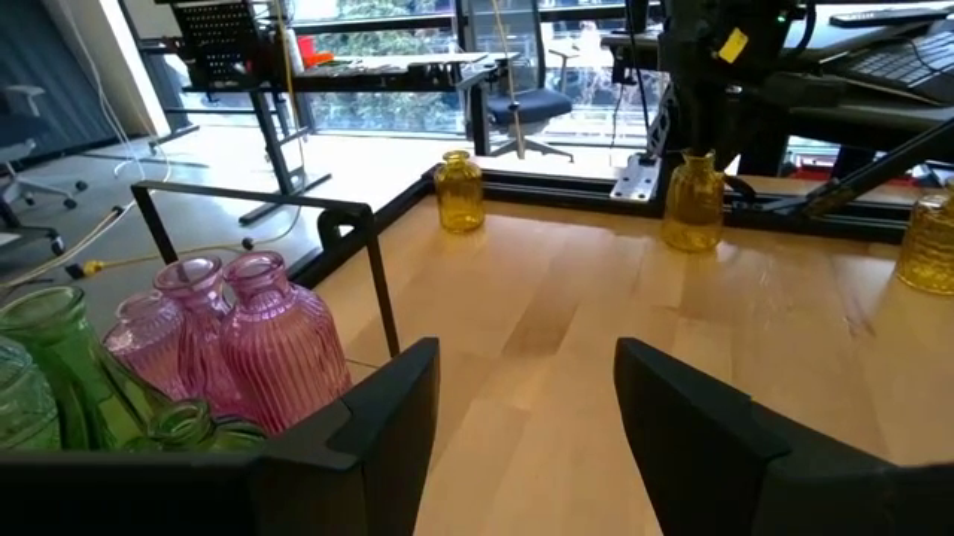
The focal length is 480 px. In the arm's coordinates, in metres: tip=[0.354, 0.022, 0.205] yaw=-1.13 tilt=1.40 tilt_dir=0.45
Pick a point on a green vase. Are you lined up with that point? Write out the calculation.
Green vase: at (108, 402)
Where the gripper would land if lowered vertically: below the image
Offset right in the image ≈ -0.212 m
Offset up in the image ≈ 0.097 m
Image right, in the arm's axes = (cos(yaw), sin(yaw)) = (cos(-1.13), sin(-1.13)) = (0.427, -0.904)
Image up, in the arm's axes = (-sin(yaw), cos(yaw)) = (0.904, 0.427)
Move = offset right * image right + offset up * image up = -0.212 * (0.427, -0.904) + 0.097 * (0.904, 0.427) = (-0.003, 0.233) m
Goal = tip + move = (0.354, 0.022) + (-0.003, 0.233) = (0.351, 0.255) m
Length of the move = sqrt((-0.003)^2 + 0.233^2) = 0.233 m
Lined up (within 0.02 m)? 0.233 >= 0.02, so no
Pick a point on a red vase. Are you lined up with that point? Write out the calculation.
Red vase: at (283, 352)
Where the gripper would land if lowered vertically: below the image
Offset right in the image ≈ -0.123 m
Offset up in the image ≈ 0.120 m
Image right, in the arm's axes = (cos(yaw), sin(yaw)) = (cos(-1.13), sin(-1.13)) = (0.427, -0.904)
Image up, in the arm's axes = (-sin(yaw), cos(yaw)) = (0.904, 0.427)
Move = offset right * image right + offset up * image up = -0.123 * (0.427, -0.904) + 0.120 * (0.904, 0.427) = (0.056, 0.162) m
Goal = tip + move = (0.354, 0.022) + (0.056, 0.162) = (0.410, 0.184) m
Length of the move = sqrt(0.056^2 + 0.162^2) = 0.171 m
Lined up (within 0.02 m)? 0.171 >= 0.02, so no
